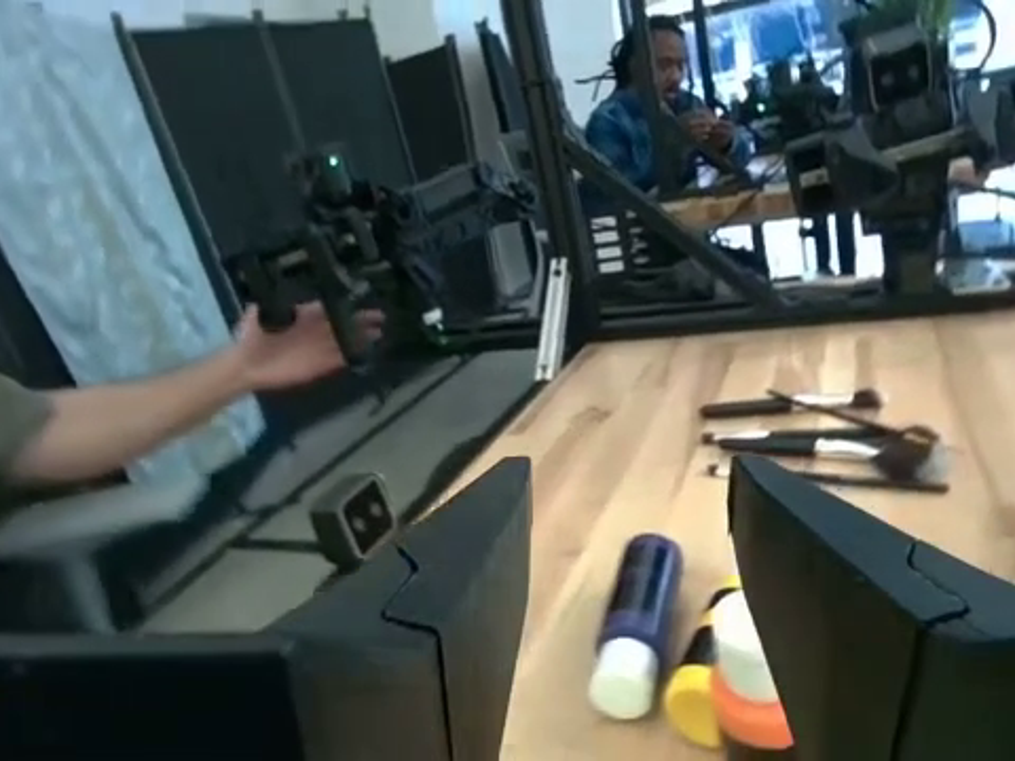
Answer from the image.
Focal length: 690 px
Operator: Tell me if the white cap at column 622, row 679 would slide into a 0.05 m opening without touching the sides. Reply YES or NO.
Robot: YES
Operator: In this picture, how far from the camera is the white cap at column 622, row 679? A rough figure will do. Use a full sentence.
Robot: The camera depth at the white cap at column 622, row 679 is 0.29 m.
